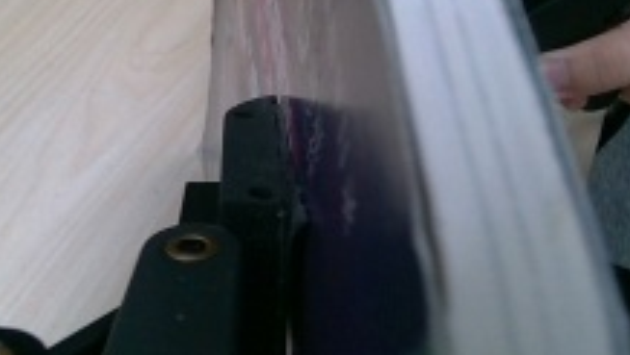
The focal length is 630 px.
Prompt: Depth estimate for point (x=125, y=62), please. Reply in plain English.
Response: The depth of point (x=125, y=62) is 364 millimeters.

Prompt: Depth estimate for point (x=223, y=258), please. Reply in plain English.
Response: The depth of point (x=223, y=258) is 82 millimeters.

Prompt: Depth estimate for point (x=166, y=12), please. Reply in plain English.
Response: The depth of point (x=166, y=12) is 388 millimeters.

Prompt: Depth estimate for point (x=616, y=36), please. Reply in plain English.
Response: The depth of point (x=616, y=36) is 247 millimeters.

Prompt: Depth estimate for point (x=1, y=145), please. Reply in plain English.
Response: The depth of point (x=1, y=145) is 321 millimeters.

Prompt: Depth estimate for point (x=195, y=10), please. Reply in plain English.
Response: The depth of point (x=195, y=10) is 392 millimeters.

